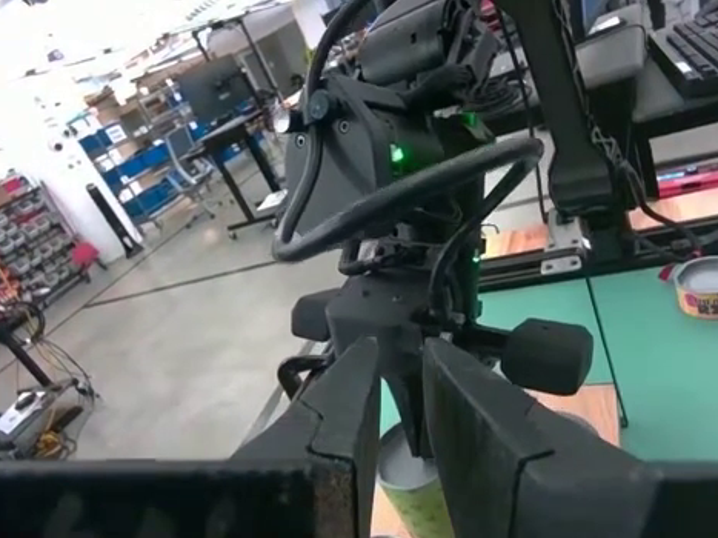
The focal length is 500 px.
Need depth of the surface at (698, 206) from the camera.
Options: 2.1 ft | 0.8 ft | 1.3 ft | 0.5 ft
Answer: 2.1 ft
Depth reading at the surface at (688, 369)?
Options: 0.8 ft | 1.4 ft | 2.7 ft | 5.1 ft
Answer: 1.4 ft
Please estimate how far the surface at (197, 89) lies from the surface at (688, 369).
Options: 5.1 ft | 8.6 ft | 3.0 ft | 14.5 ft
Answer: 14.5 ft
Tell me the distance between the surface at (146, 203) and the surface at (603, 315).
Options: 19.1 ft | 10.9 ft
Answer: 19.1 ft
